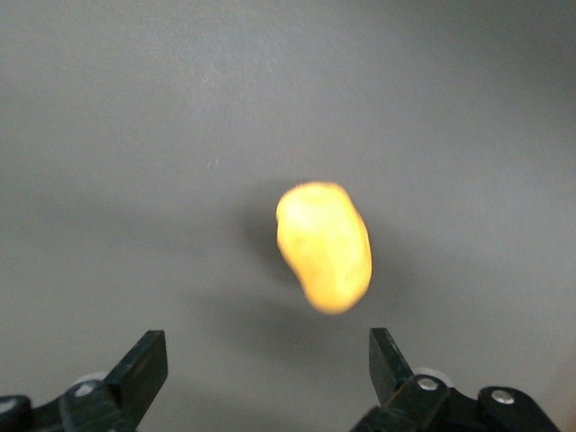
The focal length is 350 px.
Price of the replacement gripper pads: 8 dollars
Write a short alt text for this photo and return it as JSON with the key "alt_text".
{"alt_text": "A yellow potato-like object on a grey surface, with two black gripper fingers at the bottom of the view"}
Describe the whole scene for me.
A rounded, lumpy yellow object that looks like a potato sits on a plain grey surface. Two black gripper fingers with metal screws reach in from the bottom left and bottom right. The yellow object is a little blurry, and soft shadows fall around it.
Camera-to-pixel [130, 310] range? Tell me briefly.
Depth: 29.0 centimetres.
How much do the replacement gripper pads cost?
8 dollars
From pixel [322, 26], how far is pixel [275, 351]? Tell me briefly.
Looks like 25.8 centimetres.
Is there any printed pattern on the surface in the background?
No, the background surface is plain, with only soft shadows and slight shading across it.
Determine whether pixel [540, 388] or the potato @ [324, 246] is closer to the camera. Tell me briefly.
The potato @ [324, 246] is closer to the camera.
